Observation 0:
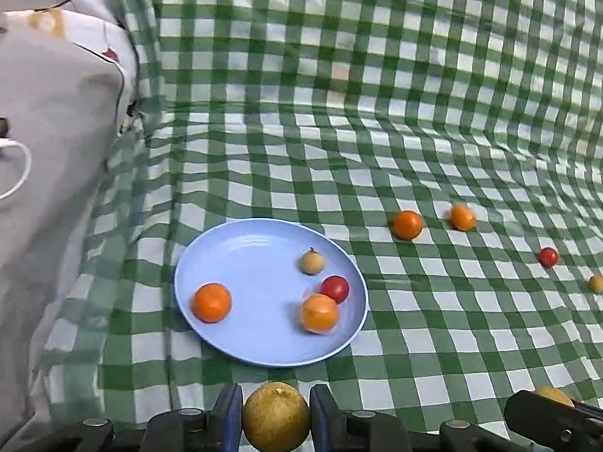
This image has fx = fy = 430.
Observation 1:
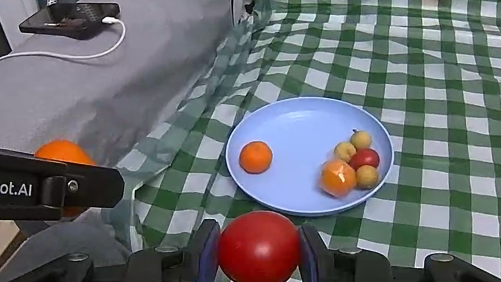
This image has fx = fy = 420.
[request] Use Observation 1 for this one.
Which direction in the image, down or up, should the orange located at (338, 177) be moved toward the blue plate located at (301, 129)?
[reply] up
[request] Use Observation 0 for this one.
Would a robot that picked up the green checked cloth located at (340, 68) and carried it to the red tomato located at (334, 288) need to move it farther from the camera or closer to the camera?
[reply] closer
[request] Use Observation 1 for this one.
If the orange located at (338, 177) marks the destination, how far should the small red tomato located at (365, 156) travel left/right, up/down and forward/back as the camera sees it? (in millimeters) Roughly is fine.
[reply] 37 millimeters to the left / 20 millimeters down / 27 millimeters back
